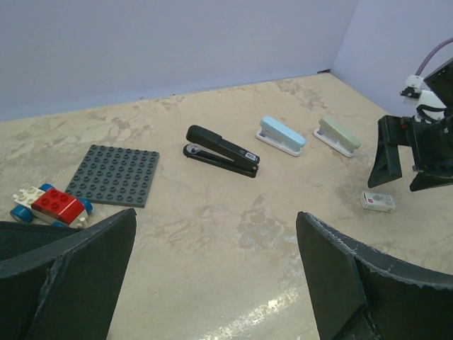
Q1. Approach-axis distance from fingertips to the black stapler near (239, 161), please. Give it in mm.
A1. 278

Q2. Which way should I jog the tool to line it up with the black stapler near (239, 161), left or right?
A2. right

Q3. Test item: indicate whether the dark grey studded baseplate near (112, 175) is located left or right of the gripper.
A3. left

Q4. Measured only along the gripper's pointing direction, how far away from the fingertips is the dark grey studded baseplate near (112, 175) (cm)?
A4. 23.1

